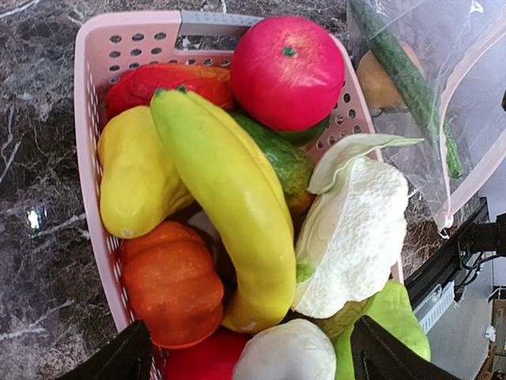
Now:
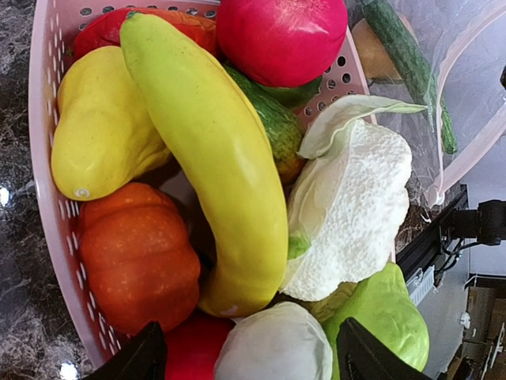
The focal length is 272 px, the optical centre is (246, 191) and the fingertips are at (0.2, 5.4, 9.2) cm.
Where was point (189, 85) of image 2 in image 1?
[208, 152]
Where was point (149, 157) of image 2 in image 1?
[179, 199]
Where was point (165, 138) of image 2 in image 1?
[192, 191]
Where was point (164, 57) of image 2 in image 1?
[188, 130]
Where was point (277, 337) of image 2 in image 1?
[283, 345]
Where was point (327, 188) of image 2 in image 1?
[329, 222]
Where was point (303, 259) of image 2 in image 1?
[310, 282]
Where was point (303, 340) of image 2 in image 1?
[305, 348]
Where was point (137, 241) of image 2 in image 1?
[172, 270]
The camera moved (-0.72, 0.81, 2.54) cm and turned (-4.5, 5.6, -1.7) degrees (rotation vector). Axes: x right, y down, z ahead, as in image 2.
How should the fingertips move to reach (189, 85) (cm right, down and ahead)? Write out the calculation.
Match in image 1: (208, 152)
Lens distortion: too large to triangulate
Depth ≈ 7.5 cm
Right of the camera ≈ -1.7 cm
Down from the camera ≈ -3.1 cm
Offset = (right, down, depth) − fingertips = (-1.7, -3.1, 7.5) − (0.2, 5.4, 9.2) = (-1.9, -8.5, -1.7) cm
Would closing now pinch that exact spot? no
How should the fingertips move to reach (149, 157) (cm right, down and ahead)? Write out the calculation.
Match in image 1: (179, 199)
Lens distortion: too large to triangulate
Depth ≈ 12.0 cm
Right of the camera ≈ -4.5 cm
Down from the camera ≈ -1.6 cm
Offset = (right, down, depth) − fingertips = (-4.5, -1.6, 12.0) − (0.2, 5.4, 9.2) = (-4.7, -7.0, 2.8) cm
Would closing now pinch that exact spot? no
